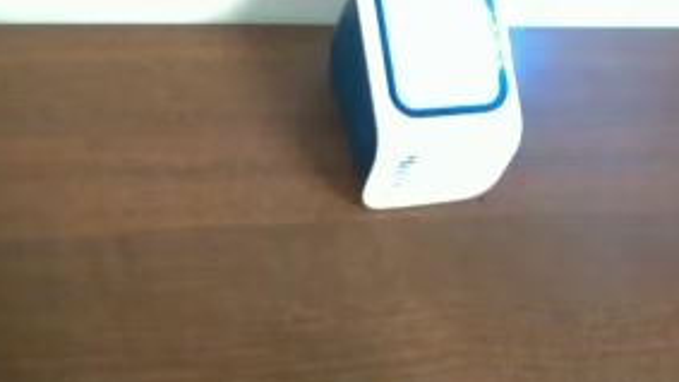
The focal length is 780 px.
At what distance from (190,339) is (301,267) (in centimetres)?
8.1

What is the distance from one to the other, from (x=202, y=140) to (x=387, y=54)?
12.2cm

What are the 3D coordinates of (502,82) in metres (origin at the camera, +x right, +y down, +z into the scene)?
(0.092, -0.061, 0.478)

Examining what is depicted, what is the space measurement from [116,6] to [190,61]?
0.059m

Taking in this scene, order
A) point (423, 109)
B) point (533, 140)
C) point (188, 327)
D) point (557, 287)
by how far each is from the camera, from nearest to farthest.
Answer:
point (188, 327)
point (423, 109)
point (557, 287)
point (533, 140)

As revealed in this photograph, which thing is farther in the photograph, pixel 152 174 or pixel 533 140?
pixel 533 140

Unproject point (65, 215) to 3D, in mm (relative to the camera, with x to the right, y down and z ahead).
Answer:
(-157, 13, 432)

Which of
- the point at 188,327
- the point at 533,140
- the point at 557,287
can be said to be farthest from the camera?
the point at 533,140

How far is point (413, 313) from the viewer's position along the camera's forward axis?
46.6 cm

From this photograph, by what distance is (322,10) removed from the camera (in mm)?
550

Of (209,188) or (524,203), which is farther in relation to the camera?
(524,203)

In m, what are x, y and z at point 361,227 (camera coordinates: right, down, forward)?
(0.012, 0.023, 0.485)

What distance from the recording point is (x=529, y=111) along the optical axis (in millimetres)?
572

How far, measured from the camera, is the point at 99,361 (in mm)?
394

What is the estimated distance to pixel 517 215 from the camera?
0.524 m

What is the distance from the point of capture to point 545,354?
0.478 meters

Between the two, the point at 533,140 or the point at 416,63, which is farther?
the point at 533,140

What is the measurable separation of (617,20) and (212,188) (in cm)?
34.9

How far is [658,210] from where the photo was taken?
1.842 ft

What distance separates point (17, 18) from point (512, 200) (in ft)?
1.115

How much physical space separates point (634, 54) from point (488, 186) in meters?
0.201

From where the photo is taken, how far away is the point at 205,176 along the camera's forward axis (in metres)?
0.472

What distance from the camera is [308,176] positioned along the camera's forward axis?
0.493 meters
